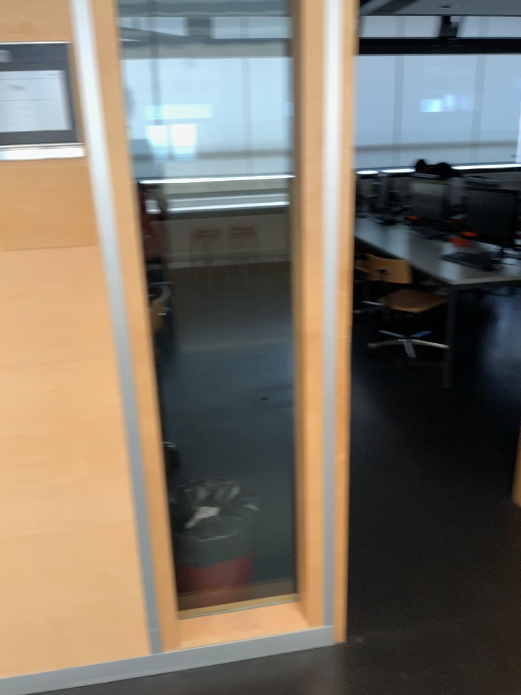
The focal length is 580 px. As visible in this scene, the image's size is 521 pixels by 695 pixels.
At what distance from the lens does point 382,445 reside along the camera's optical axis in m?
3.14

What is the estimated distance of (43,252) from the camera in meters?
1.39

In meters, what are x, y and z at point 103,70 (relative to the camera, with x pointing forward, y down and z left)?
(1.28, -0.59, 0.34)

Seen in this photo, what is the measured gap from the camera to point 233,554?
2227 mm

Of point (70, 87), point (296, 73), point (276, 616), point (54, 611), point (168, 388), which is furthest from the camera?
point (168, 388)

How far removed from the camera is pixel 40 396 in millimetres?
1497

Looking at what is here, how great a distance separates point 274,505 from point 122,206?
65.8 inches

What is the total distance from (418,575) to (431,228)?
2.96m

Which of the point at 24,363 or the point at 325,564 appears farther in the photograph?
the point at 325,564

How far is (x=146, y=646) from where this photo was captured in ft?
5.92

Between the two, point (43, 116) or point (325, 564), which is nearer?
point (43, 116)

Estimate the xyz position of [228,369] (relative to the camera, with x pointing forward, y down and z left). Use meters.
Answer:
(4.16, 0.21, 0.22)

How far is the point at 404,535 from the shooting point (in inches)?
95.9

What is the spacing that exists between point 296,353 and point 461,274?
2.60 meters

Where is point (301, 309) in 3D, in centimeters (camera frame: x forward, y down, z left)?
(159, -8, -11)

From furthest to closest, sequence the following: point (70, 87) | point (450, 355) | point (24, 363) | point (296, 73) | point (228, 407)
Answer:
point (450, 355) → point (228, 407) → point (24, 363) → point (296, 73) → point (70, 87)

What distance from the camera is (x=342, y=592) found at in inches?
83.7

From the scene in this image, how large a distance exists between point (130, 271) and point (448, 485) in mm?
1980

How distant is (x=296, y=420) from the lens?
5.56 feet

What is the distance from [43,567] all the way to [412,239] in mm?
3550

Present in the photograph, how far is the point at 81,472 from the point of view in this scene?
5.21ft

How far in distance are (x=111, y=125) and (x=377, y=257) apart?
316 cm
